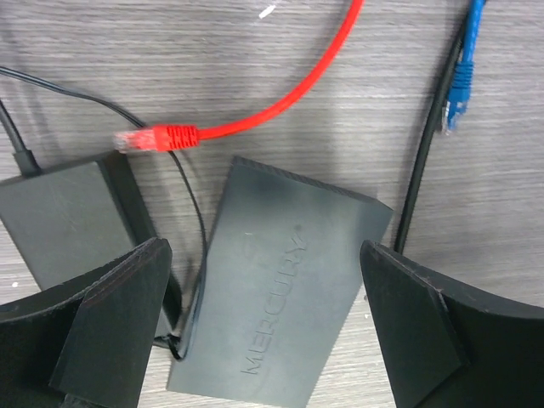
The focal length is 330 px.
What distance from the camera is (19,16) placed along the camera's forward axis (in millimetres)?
164

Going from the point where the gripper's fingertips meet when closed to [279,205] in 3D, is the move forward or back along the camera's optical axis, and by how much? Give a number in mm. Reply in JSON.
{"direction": "forward", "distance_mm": 38}

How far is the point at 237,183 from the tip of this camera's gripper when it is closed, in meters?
0.046

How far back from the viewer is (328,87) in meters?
0.195

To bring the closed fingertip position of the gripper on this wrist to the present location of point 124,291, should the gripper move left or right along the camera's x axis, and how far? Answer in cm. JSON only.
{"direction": "left", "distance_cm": 4.2}

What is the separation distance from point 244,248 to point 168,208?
0.177 ft

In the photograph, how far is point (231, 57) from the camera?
0.183m

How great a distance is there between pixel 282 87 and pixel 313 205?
0.070 meters

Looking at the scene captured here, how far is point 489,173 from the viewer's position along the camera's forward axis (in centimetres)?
22.7

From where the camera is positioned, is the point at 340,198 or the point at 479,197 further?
the point at 479,197

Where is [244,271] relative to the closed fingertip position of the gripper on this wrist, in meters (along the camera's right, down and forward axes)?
(-0.013, 0.020, 0.047)

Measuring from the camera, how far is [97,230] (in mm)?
163

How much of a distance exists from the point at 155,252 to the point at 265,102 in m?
0.109

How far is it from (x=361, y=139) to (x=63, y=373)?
0.186 m

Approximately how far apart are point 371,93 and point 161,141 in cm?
12.5

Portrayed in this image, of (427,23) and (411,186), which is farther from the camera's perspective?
(411,186)

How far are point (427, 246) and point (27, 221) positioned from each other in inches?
9.57

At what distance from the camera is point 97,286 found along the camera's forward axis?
89mm

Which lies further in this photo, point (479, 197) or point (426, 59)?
point (479, 197)

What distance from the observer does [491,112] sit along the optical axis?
21.4 centimetres

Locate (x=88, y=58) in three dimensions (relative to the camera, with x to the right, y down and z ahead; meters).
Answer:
(-0.097, -0.078, 0.173)

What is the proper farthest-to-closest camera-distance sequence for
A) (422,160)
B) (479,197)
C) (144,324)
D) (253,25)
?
(479,197)
(422,160)
(253,25)
(144,324)

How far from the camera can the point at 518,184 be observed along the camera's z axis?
0.765 ft

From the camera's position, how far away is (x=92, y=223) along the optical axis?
0.532 ft

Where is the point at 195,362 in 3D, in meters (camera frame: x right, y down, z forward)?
(-0.050, 0.100, 0.212)

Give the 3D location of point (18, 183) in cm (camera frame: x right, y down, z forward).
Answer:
(-11.8, -1.1, 15.3)

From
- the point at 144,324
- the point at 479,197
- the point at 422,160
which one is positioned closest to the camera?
the point at 144,324
